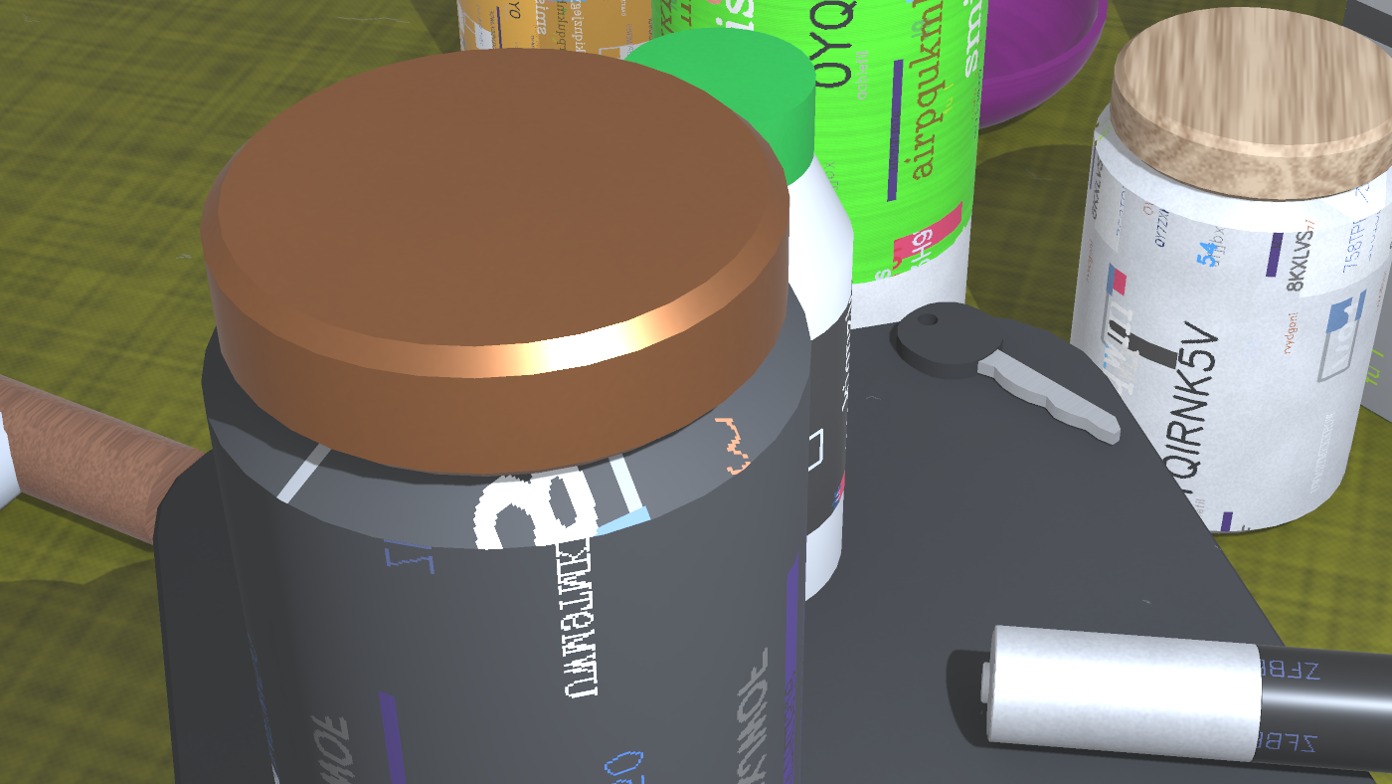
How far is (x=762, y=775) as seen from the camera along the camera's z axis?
0.245 metres

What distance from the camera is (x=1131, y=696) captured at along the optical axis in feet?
1.113

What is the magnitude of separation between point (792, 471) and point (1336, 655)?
0.150 metres

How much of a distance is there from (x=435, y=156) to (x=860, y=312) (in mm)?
377

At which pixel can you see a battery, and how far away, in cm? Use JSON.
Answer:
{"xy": [1189, 698], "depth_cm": 33.8}

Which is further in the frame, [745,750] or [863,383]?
[863,383]

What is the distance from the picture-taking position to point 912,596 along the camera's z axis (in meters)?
0.380

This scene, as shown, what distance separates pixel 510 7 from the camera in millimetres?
698

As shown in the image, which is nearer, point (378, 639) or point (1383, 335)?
point (378, 639)

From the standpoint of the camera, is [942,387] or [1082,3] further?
[1082,3]

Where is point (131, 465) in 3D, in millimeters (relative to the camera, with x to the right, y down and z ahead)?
(-141, 18, 553)

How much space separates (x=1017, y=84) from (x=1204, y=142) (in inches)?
7.39

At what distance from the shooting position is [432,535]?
206 mm

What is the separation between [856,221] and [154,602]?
20.2 cm

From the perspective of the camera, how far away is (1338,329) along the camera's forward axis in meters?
0.525

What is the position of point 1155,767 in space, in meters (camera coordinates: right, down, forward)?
(0.072, 0.059, 0.348)

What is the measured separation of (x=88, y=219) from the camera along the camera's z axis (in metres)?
0.687

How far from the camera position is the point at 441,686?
21.7 centimetres
